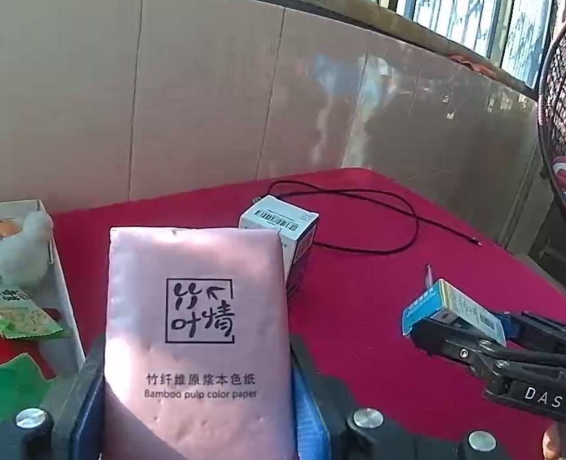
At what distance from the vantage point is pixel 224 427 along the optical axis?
0.09 m

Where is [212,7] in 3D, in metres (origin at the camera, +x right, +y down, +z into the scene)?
(-0.069, -0.252, 0.398)

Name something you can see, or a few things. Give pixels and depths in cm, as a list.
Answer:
- pink tissue pack (197, 356): 9.4 cm

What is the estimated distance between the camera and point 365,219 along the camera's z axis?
0.54 meters

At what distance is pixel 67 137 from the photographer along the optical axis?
36.0 cm

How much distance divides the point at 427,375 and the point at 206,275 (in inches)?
11.18

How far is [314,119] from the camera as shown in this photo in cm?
60.1

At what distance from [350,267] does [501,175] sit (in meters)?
1.47

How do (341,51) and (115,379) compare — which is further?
(341,51)

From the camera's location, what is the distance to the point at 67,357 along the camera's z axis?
242 millimetres

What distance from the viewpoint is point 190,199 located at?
48.2 cm

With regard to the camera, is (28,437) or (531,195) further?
(531,195)

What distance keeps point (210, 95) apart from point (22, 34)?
23.1 centimetres

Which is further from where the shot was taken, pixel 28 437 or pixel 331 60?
pixel 331 60

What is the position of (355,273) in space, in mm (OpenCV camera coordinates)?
(78, 46, 423)

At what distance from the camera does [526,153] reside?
1.79 metres

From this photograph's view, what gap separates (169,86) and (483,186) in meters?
1.36

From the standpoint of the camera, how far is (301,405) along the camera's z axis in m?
0.09
